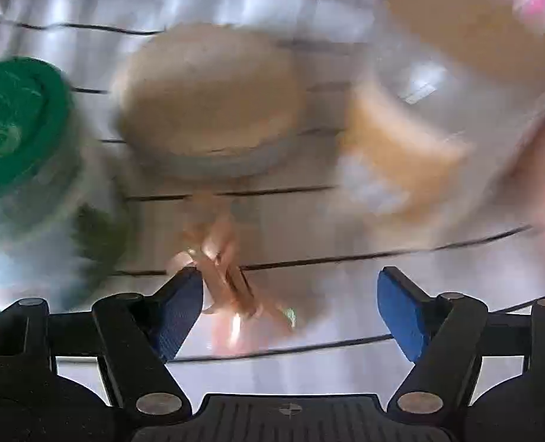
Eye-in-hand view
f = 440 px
Could you work out the distance between the green-lidded jar at (3, 168) and the round tan lid at (207, 94)?
[1] 190 mm [2] 110 mm
[2]
Could you work out the distance between the spot at pixel (119, 119) and the spot at pixel (296, 377)?
[1] 148 mm [2] 261 mm
[1]
Could you work out the distance between the spot at pixel (493, 133) and the spot at pixel (192, 219)?
[1] 128 mm [2] 273 mm
[1]
Could you work out the distance between the spot at pixel (493, 73) and the spot at pixel (130, 314)?
[1] 550 mm [2] 1106 mm [3] 274 mm [4] 136 mm
[4]
How much distance separates the camera from the spot at pixel (77, 174)?
[1] 93 mm [2] 142 mm
[2]
Given the round tan lid at (207, 94) and the green-lidded jar at (3, 168), return the one closer to the camera.
[1] the round tan lid [2] the green-lidded jar
[2]
I want the depth gap: how far behind the spot at pixel (493, 73) is the spot at pixel (192, 219)?
[1] 33 mm [2] 91 mm [3] 55 mm [4] 20 mm
[3]
What is the depth value of the spot at pixel (119, 119)?
[1] 22 mm [2] 98 mm [3] 46 mm [4] 209 mm
[4]
